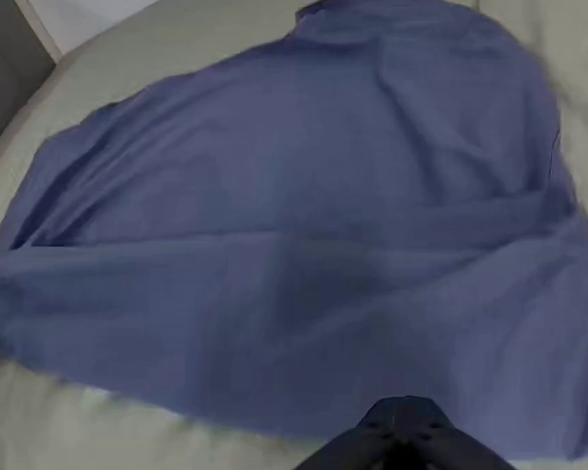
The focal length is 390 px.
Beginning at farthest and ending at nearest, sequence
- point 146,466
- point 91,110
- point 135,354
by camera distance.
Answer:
point 91,110 → point 135,354 → point 146,466

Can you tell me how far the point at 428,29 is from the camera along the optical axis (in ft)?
1.063

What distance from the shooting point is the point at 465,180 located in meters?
0.216

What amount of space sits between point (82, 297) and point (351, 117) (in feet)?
0.826

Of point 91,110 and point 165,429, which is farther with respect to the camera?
point 91,110

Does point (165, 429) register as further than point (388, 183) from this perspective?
No

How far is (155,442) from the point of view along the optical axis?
0.206 meters

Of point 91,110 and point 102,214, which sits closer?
point 102,214

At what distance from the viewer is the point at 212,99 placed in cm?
39.7

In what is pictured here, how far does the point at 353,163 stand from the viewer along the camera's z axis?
263 millimetres

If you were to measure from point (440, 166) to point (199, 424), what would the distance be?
0.690ft

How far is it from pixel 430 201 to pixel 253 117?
19.2 cm

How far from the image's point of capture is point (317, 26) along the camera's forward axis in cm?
35.7

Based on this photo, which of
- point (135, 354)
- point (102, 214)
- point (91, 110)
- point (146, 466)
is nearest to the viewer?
point (146, 466)

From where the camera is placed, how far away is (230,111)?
14.45 inches

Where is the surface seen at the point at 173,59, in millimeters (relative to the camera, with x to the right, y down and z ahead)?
(-187, -248, 528)

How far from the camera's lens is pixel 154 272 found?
0.262 m

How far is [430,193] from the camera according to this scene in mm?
222

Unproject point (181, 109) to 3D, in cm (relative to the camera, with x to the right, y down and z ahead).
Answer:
(-12.7, -13.4, 41.1)

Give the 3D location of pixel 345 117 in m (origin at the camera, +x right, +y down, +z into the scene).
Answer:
(0.038, -0.092, 0.297)

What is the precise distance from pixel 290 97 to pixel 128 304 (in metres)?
0.217

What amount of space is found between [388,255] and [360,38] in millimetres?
239

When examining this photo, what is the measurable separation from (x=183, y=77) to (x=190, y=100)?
0.175 ft
